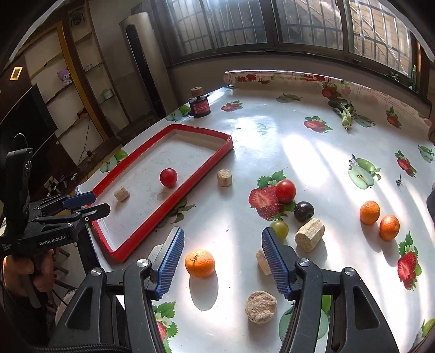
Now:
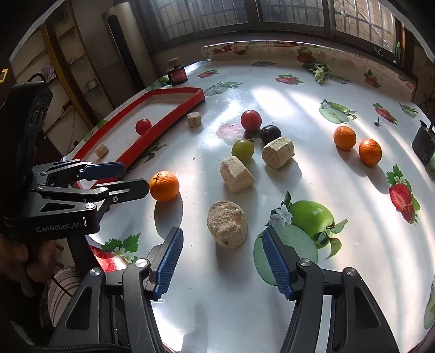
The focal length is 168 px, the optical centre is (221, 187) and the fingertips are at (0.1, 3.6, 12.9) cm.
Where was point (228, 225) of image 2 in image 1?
[264, 314]
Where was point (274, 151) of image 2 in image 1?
[307, 239]
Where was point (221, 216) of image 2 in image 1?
[259, 306]
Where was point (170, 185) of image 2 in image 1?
[207, 267]
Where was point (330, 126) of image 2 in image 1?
[357, 193]
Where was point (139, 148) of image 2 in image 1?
[167, 207]
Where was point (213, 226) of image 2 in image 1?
[251, 314]
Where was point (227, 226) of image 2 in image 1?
[263, 314]
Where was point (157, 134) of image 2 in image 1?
[184, 191]
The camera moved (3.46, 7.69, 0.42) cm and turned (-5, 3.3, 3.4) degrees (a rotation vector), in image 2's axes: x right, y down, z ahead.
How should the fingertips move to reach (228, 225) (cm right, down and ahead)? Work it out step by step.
Match in image 1: (264, 314)
Lens distortion: too large to triangulate
Depth: about 12.9 cm
Right of the camera = (x - centre x) * depth / focal length = (228 - 221) * 12.9 / 168 = 0.5 cm
Down from the camera = (y - centre y) * depth / focal length = (225 - 187) * 12.9 / 168 = 2.9 cm
From the fingertips = (right, down, depth) - fingertips = (0.5, 2.9, 12.9) - (0.1, 3.6, 12.9) = (0.4, -0.7, 0.0) cm
Between the fingers? yes
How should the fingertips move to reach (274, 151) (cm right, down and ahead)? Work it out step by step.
Match in image 1: (307, 239)
Lens distortion: too large to triangulate
Depth: about 17.1 cm
Right of the camera: about 5.6 cm
Down from the camera: about -3.8 cm
From the fingertips = (right, down, depth) - fingertips = (5.6, -3.8, 17.1) - (0.1, 3.6, 12.9) = (5.5, -7.4, 4.2) cm
Between the fingers? no
